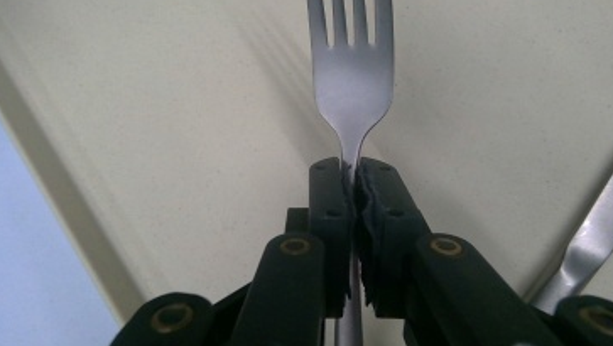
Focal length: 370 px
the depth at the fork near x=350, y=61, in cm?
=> 10.0 cm
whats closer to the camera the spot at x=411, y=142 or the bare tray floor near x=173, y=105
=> the spot at x=411, y=142
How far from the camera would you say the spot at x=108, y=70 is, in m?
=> 0.163 m
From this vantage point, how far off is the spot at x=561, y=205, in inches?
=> 4.7 in
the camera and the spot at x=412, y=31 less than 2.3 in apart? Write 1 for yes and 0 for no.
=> 0
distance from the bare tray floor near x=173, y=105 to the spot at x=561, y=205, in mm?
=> 150 mm
